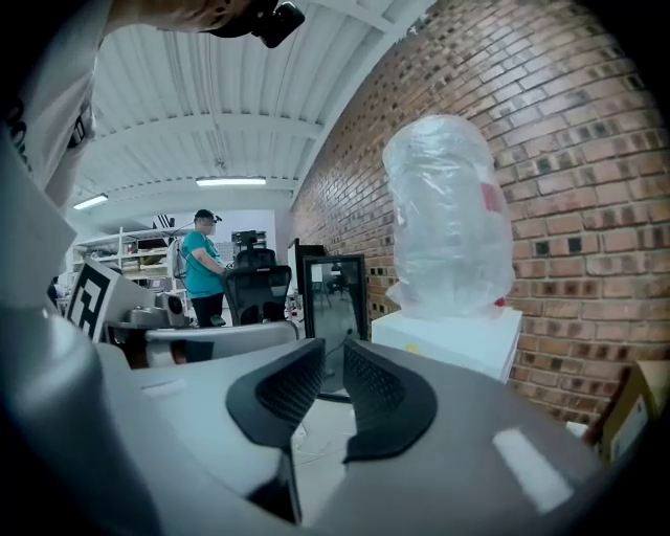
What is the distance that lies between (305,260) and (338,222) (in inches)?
23.20

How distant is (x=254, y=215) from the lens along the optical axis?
10.925 ft

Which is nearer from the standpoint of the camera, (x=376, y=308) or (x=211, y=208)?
(x=376, y=308)

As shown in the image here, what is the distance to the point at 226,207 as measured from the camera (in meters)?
2.800

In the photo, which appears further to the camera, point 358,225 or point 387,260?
point 358,225

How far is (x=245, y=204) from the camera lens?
297.9 centimetres

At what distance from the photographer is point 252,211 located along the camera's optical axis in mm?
3303

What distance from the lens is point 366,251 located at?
3.424 ft

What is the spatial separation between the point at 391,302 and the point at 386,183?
67.4 centimetres

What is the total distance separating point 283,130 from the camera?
1529 mm

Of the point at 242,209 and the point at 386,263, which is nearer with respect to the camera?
the point at 386,263

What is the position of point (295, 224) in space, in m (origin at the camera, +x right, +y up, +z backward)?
(-0.810, 0.804, -3.027)

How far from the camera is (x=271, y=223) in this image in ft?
11.546

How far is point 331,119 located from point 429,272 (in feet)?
6.250

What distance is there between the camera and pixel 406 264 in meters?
0.324

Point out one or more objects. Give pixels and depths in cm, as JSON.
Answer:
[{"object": "dispenser", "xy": [461, 336], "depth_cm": 20.8}, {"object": "teal shirt", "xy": [199, 267], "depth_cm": 110.4}]

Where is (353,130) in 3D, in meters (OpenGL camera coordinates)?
(0.133, 1.071, -1.027)

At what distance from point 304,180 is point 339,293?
2185mm
